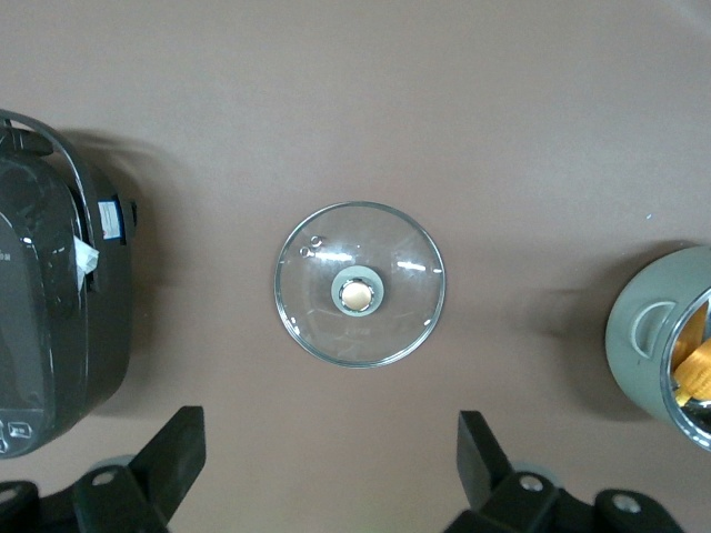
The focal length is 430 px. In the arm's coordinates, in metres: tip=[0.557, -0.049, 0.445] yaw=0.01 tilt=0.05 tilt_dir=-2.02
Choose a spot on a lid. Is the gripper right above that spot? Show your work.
Lid: pixel (359, 282)
Spot straight below the gripper: (358, 276)
Offset right in the image ≈ 0.001 m
Offset up in the image ≈ -0.007 m
Image right, in the arm's axes = (cos(yaw), sin(yaw)) = (cos(0.01), sin(0.01)) = (1.000, 0.010)
Image up, in the arm's axes = (-sin(yaw), cos(yaw)) = (-0.010, 1.000)
Move = offset right * image right + offset up * image up = 0.001 * (1.000, 0.010) + (-0.007) * (-0.010, 1.000) = (0.001, -0.007) m
Target = tip + move = (0.557, -0.049) + (0.001, -0.007) = (0.558, -0.056) m
Distance to move = sqrt(0.001^2 + (-0.007)^2) = 0.007 m
Lined up (within 0.02 m)? 0.007 < 0.02, so yes
